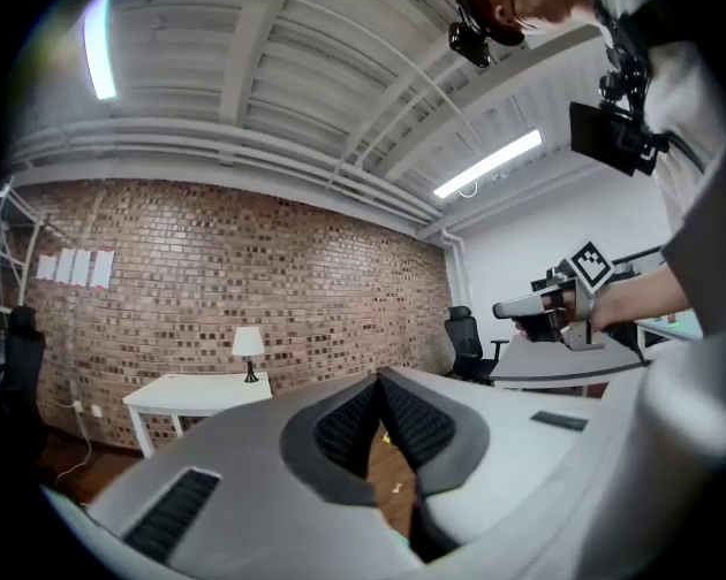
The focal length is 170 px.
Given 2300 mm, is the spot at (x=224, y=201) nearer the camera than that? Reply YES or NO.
YES
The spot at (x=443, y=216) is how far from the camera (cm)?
226.4 cm
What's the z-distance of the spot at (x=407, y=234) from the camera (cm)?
249.0 cm
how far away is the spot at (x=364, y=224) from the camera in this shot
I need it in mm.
2053 mm
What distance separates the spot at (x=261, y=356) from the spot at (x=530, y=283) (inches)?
124.8 in
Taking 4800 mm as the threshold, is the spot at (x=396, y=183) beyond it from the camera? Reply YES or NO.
NO
